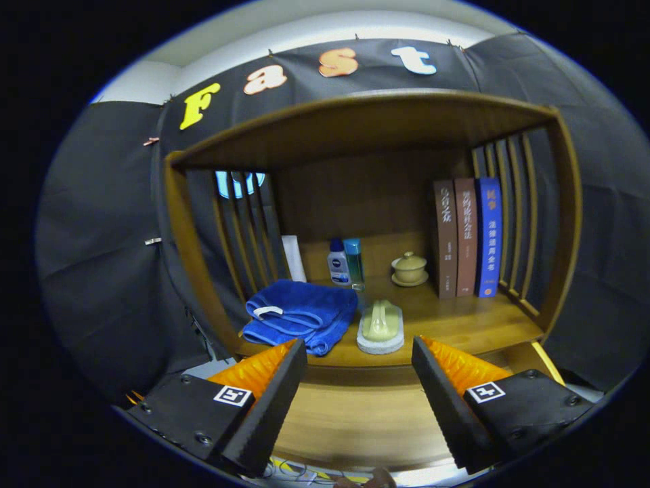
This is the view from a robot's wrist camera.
Would pixel 340,211 be farther from the viewpoint than pixel 468,135?
Yes.
What depth does the camera see pixel 345,134 at? Round it.
31 cm.
Compute the norm of the vector from pixel 206,341 to pixel 345,134. Round it.
153 cm.
Tell me if pixel 206,341 is nearer to the camera than 200 cm.
Yes.
Which one is more distant from the lens: pixel 377,173 or pixel 461,388?
Pixel 377,173.
Can you tell how far pixel 355,306 is from the camera? Round it.
42 cm.
Distance from pixel 355,306 to pixel 377,173? Round it.
37 cm.
Compute the norm of the vector from pixel 340,211 to pixel 468,135. Round it.
37 cm.
